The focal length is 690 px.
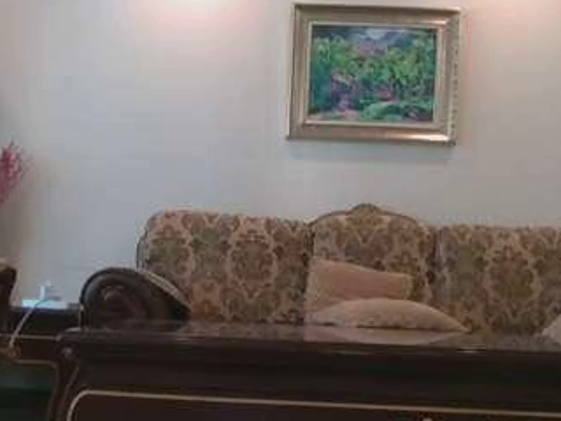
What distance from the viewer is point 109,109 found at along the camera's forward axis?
340.0 centimetres

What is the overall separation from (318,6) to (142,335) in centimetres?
271.2

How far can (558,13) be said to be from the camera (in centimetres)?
363.4

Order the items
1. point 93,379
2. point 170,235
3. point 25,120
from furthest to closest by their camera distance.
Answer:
point 25,120 → point 170,235 → point 93,379

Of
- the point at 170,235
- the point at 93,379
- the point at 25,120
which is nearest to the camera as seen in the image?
the point at 93,379

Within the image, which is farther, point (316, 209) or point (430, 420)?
point (316, 209)

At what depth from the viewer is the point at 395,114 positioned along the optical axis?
3.50 m

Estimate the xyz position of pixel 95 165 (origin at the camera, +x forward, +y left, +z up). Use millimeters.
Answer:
(3352, 911, 220)

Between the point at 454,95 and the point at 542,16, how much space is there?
580mm

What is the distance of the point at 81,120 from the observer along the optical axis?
133.10 inches

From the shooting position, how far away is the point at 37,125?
3.36 metres

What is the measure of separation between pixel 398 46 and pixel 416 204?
77.6cm

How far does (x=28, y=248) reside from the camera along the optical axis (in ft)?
10.69

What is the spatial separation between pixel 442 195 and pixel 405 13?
90.8 centimetres

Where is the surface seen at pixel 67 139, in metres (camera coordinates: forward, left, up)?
(3.361, 1.053, 0.351)

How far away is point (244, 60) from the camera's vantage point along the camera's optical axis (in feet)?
11.44

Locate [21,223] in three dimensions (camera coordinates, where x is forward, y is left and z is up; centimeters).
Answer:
(327.6, 126.8, -6.1)

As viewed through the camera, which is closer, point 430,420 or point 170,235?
point 430,420

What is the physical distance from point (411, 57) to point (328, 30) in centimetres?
41.9

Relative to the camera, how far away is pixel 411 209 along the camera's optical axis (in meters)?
3.44

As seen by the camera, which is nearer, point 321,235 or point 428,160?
point 321,235

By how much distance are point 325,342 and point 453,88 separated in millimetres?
2612

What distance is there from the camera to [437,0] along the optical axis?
3.60 meters
